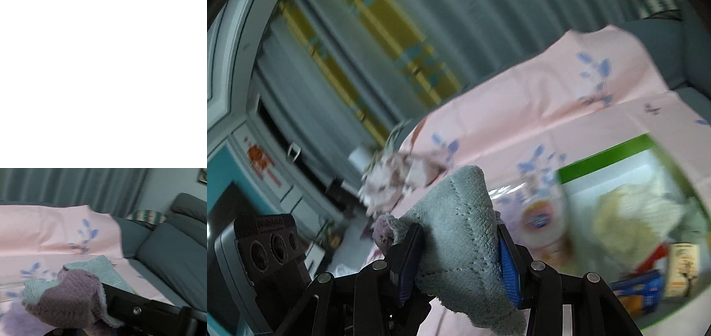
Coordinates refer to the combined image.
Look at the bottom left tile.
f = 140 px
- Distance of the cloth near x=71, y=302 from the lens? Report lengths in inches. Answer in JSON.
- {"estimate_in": 2.6}
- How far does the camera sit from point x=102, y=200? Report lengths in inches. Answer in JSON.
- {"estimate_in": 48.3}
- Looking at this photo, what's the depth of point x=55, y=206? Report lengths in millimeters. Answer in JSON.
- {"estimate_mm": 642}
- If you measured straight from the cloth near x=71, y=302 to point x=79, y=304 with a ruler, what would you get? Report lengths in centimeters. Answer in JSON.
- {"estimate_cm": 0.4}
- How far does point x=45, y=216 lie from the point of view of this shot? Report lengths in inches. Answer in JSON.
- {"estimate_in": 22.5}
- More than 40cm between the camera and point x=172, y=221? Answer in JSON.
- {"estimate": true}
